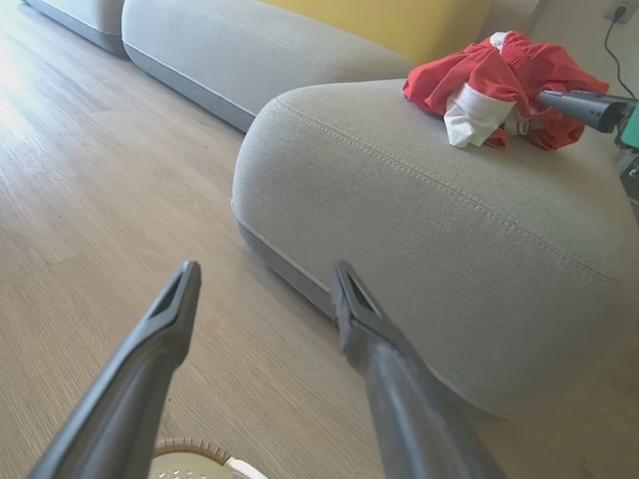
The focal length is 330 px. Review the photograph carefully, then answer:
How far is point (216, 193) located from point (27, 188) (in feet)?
1.347

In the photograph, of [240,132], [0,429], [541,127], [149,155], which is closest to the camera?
[0,429]

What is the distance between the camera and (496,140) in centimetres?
44.6

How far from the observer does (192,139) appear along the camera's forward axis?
975 mm

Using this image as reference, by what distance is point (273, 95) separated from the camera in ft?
3.003

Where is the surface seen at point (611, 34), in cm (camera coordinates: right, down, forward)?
(100.1, -70.5, 116.8)

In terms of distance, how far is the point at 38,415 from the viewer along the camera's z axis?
0.356 metres

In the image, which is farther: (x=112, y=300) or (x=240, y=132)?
(x=240, y=132)

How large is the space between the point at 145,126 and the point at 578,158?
105.8cm

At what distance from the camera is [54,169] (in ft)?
2.234

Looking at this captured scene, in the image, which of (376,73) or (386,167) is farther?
(376,73)

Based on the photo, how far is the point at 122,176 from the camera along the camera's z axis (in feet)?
2.415

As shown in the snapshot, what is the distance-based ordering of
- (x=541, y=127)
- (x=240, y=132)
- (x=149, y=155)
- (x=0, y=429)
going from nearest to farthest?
(x=0, y=429) < (x=541, y=127) < (x=149, y=155) < (x=240, y=132)

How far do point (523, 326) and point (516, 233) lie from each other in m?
0.101

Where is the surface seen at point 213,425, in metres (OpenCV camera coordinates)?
(-0.140, 0.247, 0.421)

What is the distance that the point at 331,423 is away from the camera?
48.0 centimetres

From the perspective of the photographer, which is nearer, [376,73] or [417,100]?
[417,100]

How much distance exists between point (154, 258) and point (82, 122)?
0.611 m

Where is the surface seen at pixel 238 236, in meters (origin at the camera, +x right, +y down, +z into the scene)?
(-0.181, -0.007, 0.710)

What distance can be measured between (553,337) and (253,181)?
16.93 inches

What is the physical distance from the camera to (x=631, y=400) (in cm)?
72.0

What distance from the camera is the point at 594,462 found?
0.574 meters

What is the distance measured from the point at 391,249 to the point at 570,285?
0.181 metres
